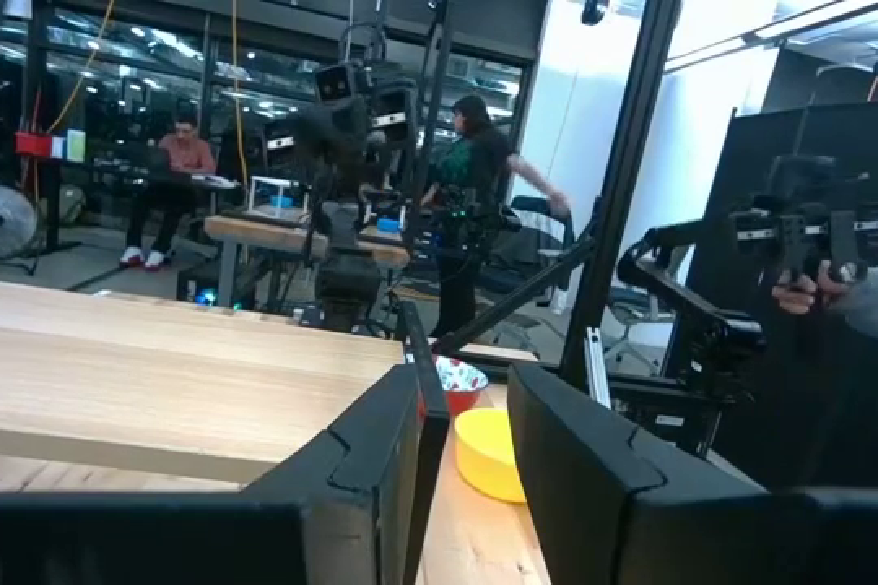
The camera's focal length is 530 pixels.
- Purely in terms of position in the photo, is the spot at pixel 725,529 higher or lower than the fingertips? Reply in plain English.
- The spot at pixel 725,529 is lower in the photo.
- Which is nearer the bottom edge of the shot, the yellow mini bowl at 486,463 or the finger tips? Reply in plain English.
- The yellow mini bowl at 486,463 is nearer the bottom of the shot than the finger tips.
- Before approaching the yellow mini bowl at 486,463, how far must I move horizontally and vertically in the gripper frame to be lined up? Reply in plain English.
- The in-plane displacement from the gripper axis to the yellow mini bowl at 486,463 amounts to 2.0 in to the right and 9.9 in down.
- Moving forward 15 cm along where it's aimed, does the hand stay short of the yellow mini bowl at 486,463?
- Yes.
